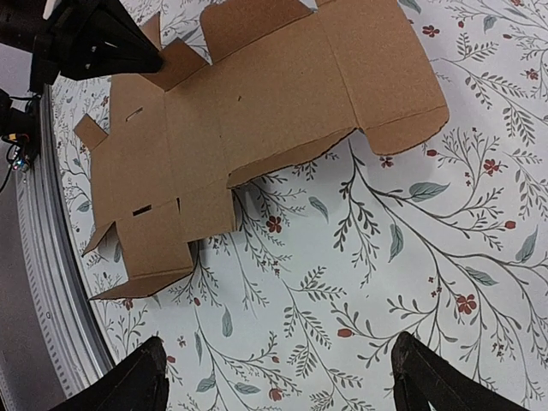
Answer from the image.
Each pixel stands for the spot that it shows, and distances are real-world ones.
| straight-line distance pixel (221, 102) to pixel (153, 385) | 202 millimetres |
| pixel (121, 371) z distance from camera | 66 millimetres |
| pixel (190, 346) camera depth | 240 millimetres |
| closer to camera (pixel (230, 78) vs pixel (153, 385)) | Pixel (153, 385) |
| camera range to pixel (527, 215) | 166 millimetres |
